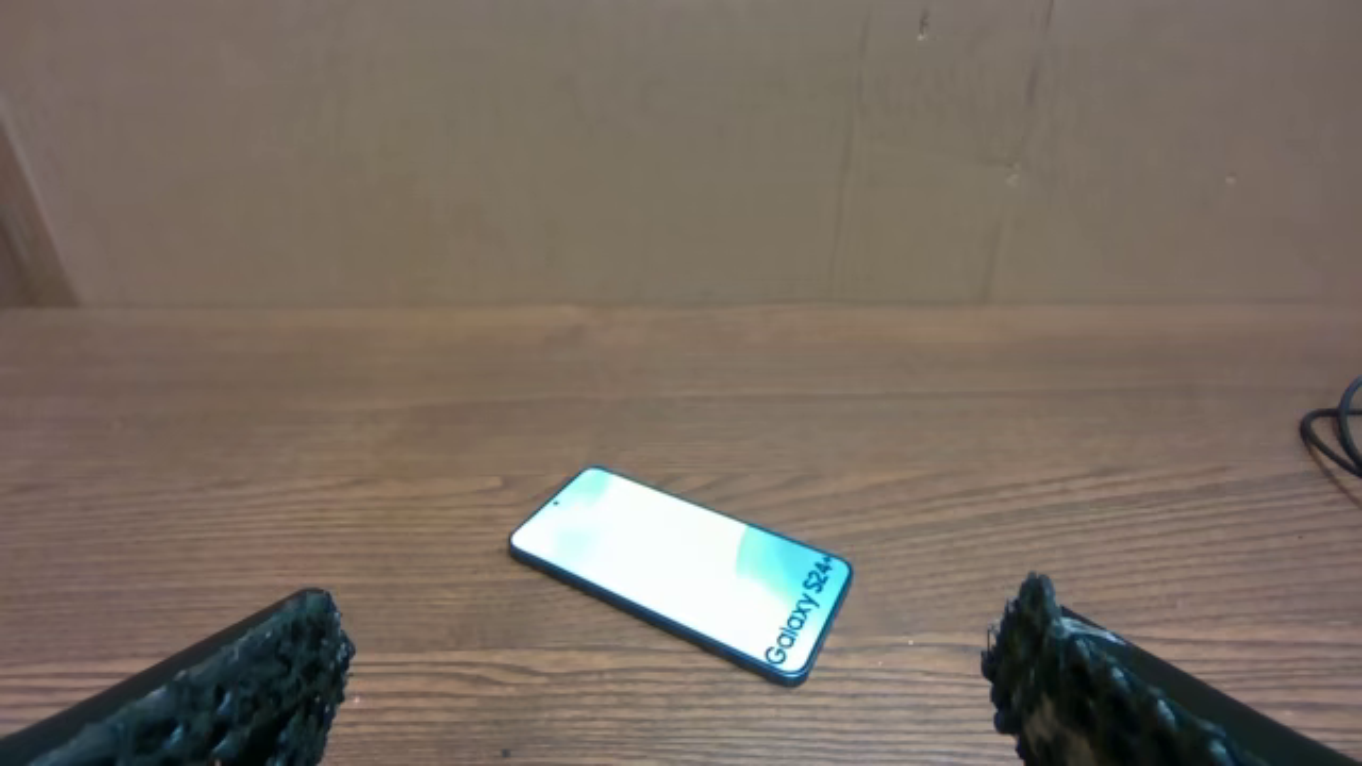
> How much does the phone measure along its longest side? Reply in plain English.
around 0.156m
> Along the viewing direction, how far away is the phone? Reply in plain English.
The depth is 0.320m.
